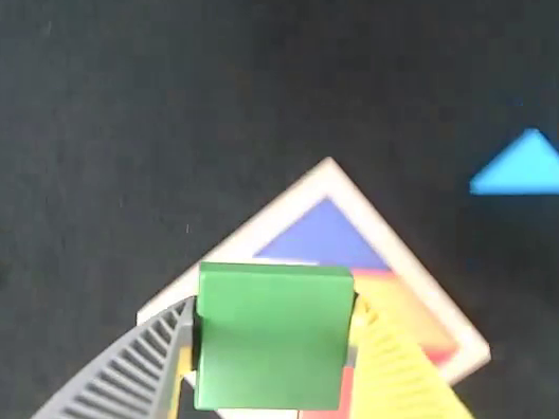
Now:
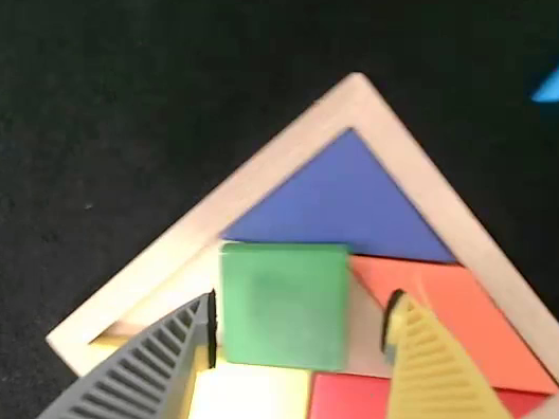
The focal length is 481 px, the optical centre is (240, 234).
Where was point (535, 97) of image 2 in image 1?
[478, 185]
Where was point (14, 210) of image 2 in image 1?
[143, 225]
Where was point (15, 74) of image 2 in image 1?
[155, 141]
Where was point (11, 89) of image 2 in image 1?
[151, 150]
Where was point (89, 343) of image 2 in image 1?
hidden
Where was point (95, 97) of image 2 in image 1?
[205, 160]
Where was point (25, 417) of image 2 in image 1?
hidden
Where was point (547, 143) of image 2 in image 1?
[484, 213]
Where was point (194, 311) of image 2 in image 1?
on the gripper
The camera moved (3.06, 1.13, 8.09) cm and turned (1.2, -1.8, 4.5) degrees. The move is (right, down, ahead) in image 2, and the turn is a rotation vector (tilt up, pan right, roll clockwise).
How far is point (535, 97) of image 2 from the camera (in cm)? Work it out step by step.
Same point in image 1: (478, 185)
Lens distortion: small
Without the rotation = (478, 185) rotated by (-1.2, 1.8, -4.5) degrees = (492, 175)
Shift in y = 175 - 97 = 78 px
Pixels from centre = 175 - 234 = -59 px
Depth = (focal length · move down - pixels from centre · move ahead) / shift = (481 · 1.13 - (-59) · 8.09) / 78 = (543.53 - (-477.31)) / 78 = 1020.84 / 78 = 13.1 cm
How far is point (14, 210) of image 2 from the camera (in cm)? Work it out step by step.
Same point in image 1: (143, 225)
Lens distortion: small
Without the rotation = (143, 225) rotated by (-1.2, 1.8, -4.5) degrees = (159, 242)
Shift in x = 159 - 14 = 145 px
Pixels from centre = 159 - 240 = -81 px
Depth = (focal length · move right - pixels from centre · move ahead) / shift = (481 · 3.06 - (-81) · 8.09) / 145 = (1471.86 - (-655.29)) / 145 = 2127.15 / 145 = 14.7 cm
